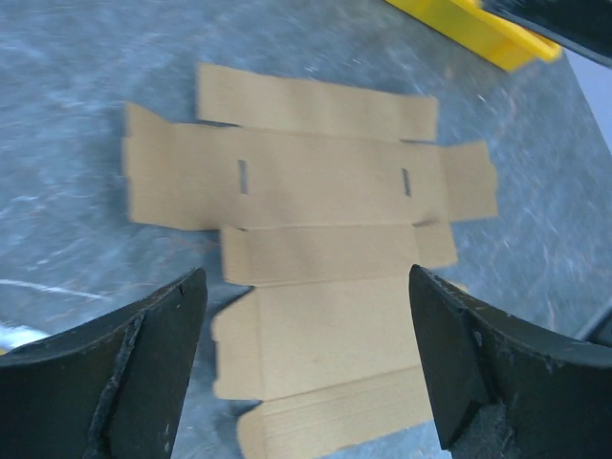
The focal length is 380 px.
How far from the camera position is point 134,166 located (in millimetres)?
254

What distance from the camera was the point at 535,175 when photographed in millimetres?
493

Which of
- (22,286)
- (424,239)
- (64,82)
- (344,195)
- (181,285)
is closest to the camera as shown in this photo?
(181,285)

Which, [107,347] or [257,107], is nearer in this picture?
[107,347]

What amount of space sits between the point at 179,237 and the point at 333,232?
13.6 centimetres

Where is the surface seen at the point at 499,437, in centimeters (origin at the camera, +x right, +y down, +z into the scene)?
(4.0, 4.4, 7.9)

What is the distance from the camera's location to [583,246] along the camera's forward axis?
0.511 meters

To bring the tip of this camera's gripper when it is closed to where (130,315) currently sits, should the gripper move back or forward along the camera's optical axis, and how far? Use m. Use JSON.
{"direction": "back", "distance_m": 0.052}

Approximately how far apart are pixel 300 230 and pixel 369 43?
23.1cm

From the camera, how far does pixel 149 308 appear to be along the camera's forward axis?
0.332 ft

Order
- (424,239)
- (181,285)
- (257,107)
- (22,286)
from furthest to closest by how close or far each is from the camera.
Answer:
(424,239) > (257,107) > (22,286) > (181,285)

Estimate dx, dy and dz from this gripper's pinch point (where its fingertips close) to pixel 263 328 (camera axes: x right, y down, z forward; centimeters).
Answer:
(-3.7, 6.1, 15.7)

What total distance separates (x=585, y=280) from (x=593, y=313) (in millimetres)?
43

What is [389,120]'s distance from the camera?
1.320 ft

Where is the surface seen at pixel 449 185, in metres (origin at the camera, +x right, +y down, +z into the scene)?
(0.154, -0.050, 0.418)

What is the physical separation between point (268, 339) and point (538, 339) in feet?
0.826

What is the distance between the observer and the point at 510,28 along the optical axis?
0.418 meters

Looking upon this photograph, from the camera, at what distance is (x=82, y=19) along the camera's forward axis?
0.950 ft

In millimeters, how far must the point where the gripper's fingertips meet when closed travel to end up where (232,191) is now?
187

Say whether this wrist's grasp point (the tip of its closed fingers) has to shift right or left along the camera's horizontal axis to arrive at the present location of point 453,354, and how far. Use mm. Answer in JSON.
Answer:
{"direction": "right", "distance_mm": 42}

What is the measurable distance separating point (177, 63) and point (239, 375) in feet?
0.857

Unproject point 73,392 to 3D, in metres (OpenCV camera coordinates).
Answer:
(-0.042, 0.029, 0.066)

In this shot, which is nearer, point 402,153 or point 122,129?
point 122,129

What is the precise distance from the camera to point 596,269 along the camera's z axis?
1.687 feet

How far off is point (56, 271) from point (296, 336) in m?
0.184

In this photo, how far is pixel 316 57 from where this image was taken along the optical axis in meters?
0.377

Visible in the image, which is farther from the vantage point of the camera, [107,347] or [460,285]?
[460,285]
